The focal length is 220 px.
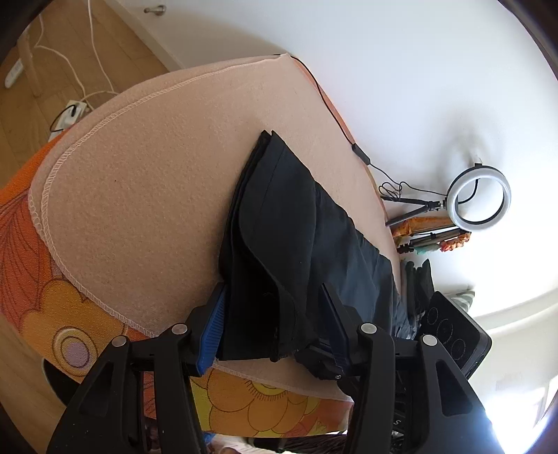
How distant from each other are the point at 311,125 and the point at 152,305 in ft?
1.076

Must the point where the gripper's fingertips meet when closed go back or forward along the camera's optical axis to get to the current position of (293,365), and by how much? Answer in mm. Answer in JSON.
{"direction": "forward", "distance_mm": 26}

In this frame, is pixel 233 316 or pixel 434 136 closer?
pixel 233 316

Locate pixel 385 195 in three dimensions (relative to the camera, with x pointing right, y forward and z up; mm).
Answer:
(373, 647, 121)

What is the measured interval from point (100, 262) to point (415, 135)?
69.5 cm

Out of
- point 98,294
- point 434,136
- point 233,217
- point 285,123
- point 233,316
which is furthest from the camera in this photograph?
point 434,136

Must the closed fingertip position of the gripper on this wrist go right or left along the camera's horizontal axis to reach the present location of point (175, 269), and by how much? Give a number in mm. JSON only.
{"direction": "left", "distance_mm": 54}

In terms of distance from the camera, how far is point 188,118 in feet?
0.439

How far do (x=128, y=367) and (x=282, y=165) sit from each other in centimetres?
19.2

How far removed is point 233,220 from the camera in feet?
0.461

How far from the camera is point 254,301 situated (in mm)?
130

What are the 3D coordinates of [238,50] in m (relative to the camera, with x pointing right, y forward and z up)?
(-0.105, 0.437, 0.512)

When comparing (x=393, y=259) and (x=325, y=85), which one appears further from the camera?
(x=393, y=259)

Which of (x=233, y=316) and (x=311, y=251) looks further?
(x=311, y=251)

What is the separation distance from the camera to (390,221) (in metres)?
0.606

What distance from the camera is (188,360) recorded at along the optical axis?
0.062 meters

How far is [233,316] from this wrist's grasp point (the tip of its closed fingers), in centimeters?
3.1

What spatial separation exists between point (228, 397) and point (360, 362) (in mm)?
96

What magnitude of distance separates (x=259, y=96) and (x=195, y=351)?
0.824 feet

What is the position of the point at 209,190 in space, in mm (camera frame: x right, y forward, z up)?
(-44, 137, 27)

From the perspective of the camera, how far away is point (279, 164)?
0.193m

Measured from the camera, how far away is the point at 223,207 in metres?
0.144

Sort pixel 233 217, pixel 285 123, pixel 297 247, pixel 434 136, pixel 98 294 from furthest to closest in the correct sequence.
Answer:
pixel 434 136 > pixel 285 123 > pixel 297 247 > pixel 233 217 > pixel 98 294

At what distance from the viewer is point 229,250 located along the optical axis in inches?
5.18

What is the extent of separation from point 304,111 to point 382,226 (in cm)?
40.4

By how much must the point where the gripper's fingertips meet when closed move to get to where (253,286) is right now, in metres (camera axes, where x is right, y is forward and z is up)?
(-0.014, 0.002, 0.000)

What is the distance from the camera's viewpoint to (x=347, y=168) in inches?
16.20
